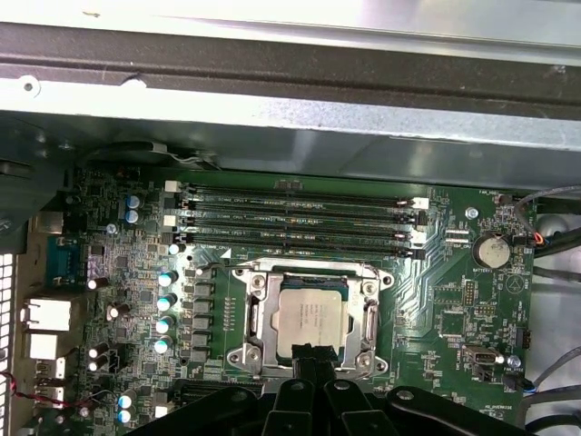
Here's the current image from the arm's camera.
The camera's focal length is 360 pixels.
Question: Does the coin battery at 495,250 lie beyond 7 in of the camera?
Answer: yes

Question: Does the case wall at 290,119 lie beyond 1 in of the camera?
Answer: yes

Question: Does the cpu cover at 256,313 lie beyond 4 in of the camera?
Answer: yes

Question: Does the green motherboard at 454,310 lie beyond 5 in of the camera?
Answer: yes

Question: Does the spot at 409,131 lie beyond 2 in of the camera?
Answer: yes

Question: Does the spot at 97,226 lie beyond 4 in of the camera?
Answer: yes

